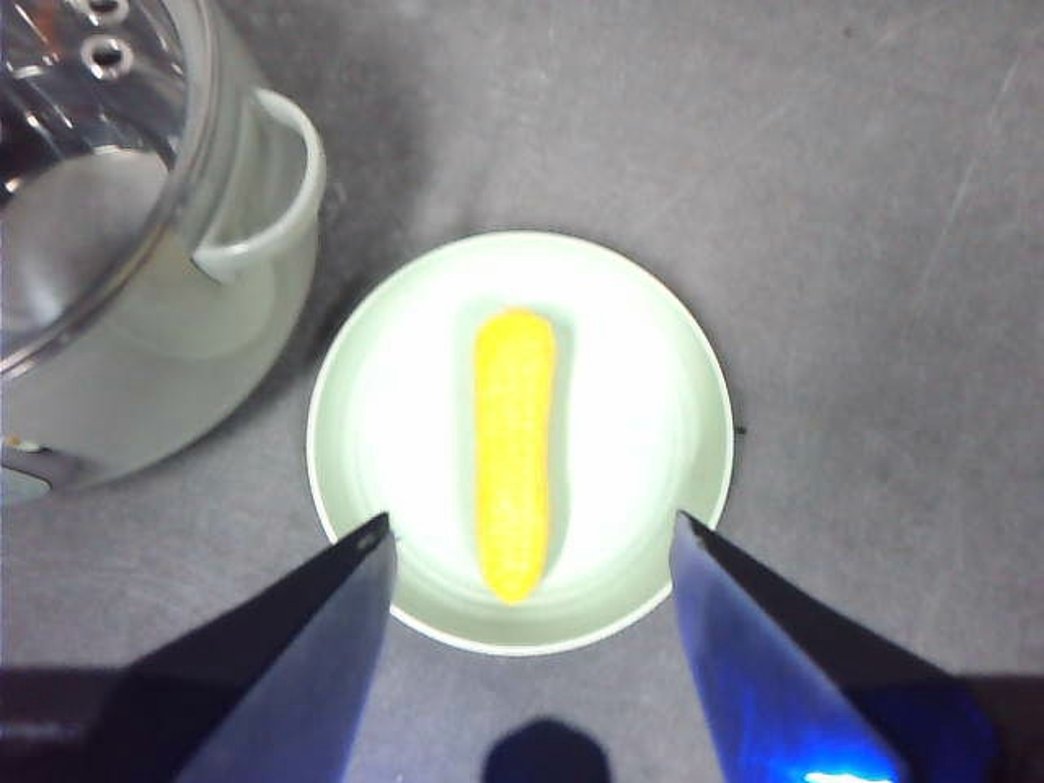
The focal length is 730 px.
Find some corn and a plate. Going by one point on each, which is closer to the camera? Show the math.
Corn: at (514, 449), depth: about 33.0 cm
Plate: at (654, 361), depth: about 37.1 cm
Comparison: 33.0 < 37.1
Closer: corn
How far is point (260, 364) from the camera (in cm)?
34.3
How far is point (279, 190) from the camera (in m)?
0.297
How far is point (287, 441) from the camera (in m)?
0.375
